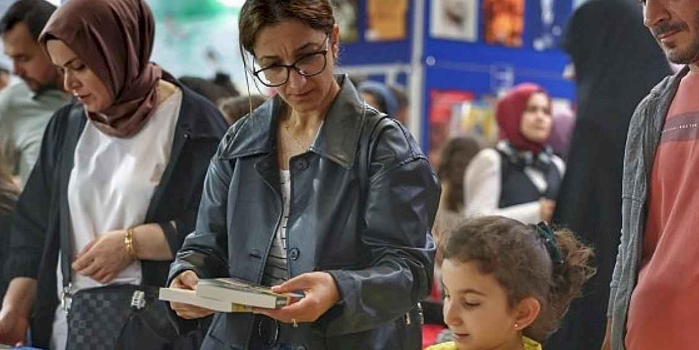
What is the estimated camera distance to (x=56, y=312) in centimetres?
344

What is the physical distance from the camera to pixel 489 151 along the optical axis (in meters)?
5.97

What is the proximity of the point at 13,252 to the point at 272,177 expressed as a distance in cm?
126

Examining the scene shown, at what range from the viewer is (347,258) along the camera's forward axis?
99.6 inches

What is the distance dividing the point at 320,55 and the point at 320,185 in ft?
0.91

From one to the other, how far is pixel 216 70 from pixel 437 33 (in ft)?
7.03

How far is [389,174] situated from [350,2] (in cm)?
511

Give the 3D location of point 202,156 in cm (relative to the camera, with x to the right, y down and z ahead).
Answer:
(-40, -5, 323)

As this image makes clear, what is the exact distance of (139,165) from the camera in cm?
324

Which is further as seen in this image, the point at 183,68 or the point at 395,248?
the point at 183,68

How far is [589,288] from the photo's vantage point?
351 centimetres

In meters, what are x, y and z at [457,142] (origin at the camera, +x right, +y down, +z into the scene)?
(0.59, -0.18, 6.50)

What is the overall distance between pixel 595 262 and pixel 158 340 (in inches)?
49.5

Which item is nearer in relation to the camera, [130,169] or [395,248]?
[395,248]

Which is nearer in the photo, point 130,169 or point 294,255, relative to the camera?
point 294,255

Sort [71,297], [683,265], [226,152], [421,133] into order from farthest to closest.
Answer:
1. [421,133]
2. [71,297]
3. [226,152]
4. [683,265]

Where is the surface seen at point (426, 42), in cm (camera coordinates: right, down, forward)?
(47, -81, 727)

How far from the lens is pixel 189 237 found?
2.78m

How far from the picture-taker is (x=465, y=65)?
7558 millimetres

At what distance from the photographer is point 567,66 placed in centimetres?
813

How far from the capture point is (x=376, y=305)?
244 cm

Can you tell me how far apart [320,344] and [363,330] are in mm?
98

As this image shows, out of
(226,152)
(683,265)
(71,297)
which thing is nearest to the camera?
(683,265)
